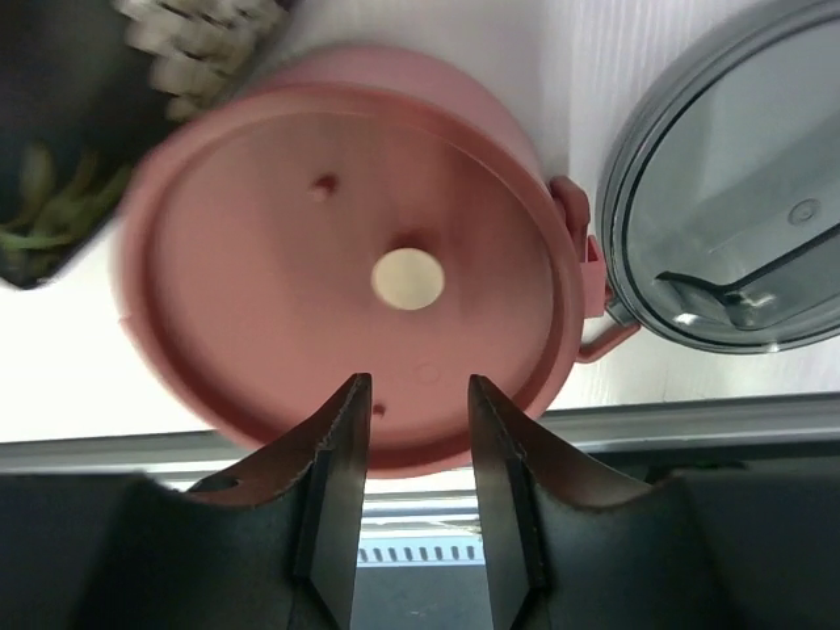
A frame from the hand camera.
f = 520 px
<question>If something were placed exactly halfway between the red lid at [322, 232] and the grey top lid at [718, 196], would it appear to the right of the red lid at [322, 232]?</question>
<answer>Yes.</answer>
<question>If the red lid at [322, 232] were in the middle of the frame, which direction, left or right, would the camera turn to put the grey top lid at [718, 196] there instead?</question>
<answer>Right.</answer>
